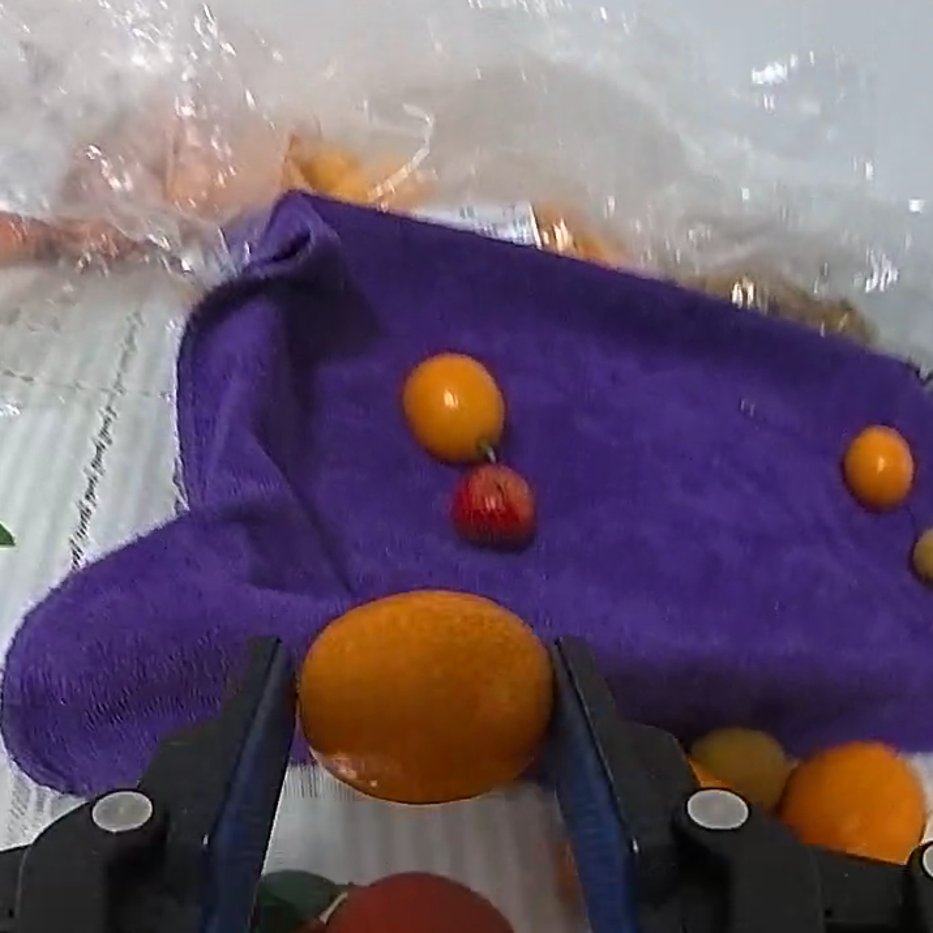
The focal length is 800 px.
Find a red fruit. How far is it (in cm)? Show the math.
Location: (491, 505)
Endpoints: (450, 506), (534, 506)
Span in pixels = 534 - 450 = 84 px
Physical span ~ 2.4 cm
Depth = focal length * physical span / span in pixels = 800 * 2.4 / 84 = 22.9 cm
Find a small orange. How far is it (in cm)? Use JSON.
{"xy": [874, 463], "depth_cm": 30.0}
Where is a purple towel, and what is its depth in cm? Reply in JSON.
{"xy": [679, 428], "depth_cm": 31.2}
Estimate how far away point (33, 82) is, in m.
0.26
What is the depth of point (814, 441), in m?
0.34
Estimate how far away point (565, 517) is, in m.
0.25
